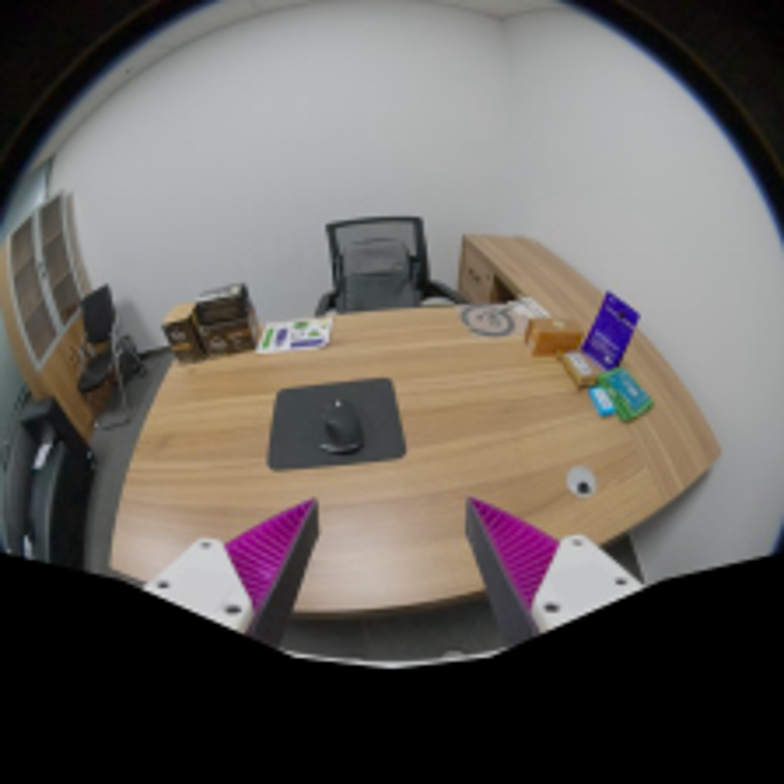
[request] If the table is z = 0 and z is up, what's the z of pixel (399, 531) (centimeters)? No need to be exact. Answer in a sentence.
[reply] Relative to the table, the height of pixel (399, 531) is 0 cm.
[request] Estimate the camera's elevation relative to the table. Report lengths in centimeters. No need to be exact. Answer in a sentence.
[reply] The lens's height over the table is 47 cm.
